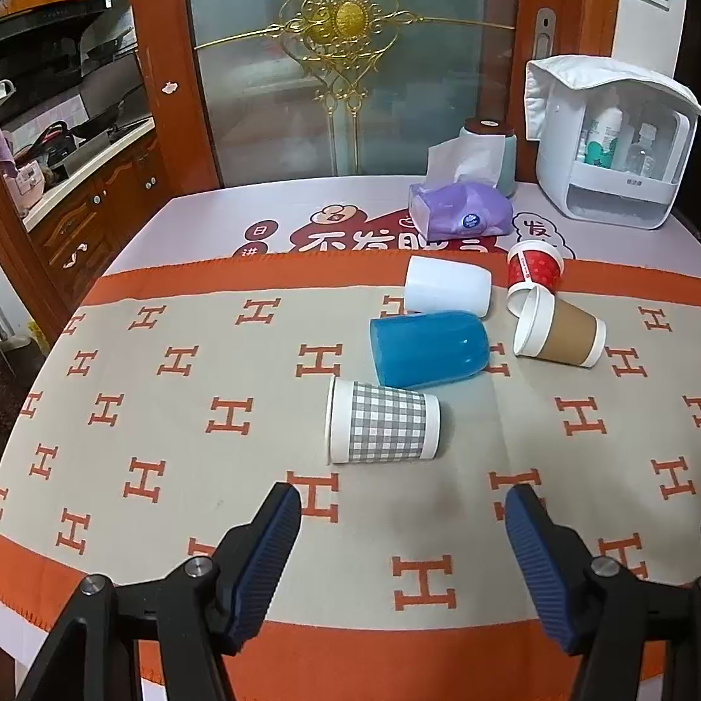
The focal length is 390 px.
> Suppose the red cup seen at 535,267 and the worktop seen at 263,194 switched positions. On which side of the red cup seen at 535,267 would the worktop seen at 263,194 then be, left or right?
right
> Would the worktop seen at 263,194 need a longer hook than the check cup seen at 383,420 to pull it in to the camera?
yes
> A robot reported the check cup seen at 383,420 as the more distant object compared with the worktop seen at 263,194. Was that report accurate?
no
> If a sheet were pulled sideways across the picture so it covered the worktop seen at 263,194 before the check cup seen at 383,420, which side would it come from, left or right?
left
